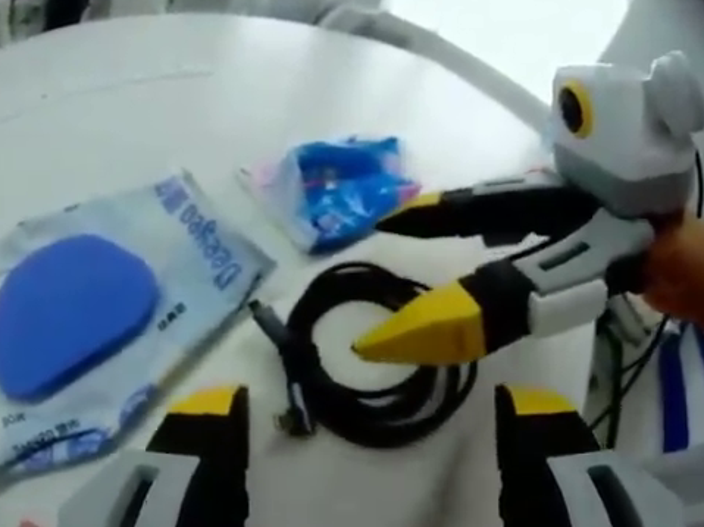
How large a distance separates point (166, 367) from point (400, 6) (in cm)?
292.4

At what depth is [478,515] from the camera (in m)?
0.12

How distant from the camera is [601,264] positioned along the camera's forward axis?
0.08 meters

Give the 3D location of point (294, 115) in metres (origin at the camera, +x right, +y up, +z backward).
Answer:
(-0.068, 0.170, -0.326)

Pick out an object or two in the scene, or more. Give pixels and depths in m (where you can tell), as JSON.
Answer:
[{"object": "coiled black cable", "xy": [390, 422]}, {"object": "white table", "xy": [108, 104]}, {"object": "crumpled blue packet", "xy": [335, 185], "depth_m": 0.228}]

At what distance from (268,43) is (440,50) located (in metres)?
2.03

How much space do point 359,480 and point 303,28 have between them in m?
1.15

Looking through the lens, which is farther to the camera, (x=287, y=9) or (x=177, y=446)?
(x=287, y=9)

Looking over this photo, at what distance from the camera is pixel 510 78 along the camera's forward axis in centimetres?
172.5

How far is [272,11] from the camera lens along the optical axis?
1.73 metres

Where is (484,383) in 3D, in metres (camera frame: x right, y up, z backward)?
(0.086, -0.080, -0.181)

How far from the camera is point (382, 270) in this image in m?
0.20

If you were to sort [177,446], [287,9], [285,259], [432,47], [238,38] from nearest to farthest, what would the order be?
[177,446] → [285,259] → [238,38] → [287,9] → [432,47]

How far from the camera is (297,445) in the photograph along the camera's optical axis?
121mm

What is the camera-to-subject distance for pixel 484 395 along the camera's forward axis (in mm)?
174

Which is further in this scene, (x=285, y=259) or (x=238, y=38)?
(x=238, y=38)

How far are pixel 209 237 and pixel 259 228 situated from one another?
1.73 inches

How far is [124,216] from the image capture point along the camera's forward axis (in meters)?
0.15
